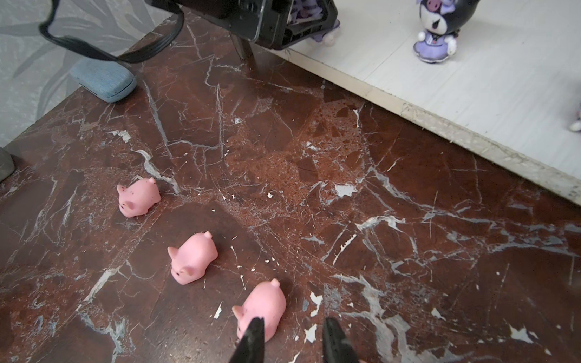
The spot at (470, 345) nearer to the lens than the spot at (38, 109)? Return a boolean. True
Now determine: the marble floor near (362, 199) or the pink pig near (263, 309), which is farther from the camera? marble floor
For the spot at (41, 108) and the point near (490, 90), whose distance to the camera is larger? spot at (41, 108)
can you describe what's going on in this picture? a few small pink pig toys sit in a rough line on a reddish-brown marble surface with pale veins. a white board with a dark and purple figurine on it is at the upper right, and a blue rounded item lies by the wall at the upper left. a black device with a cable hangs in at the top, and dark gripper tips poke in at the bottom.
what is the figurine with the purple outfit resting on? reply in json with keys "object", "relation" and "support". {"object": "figurine with purple outfit", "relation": "on", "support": "white board"}
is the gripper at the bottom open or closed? open, at least partly
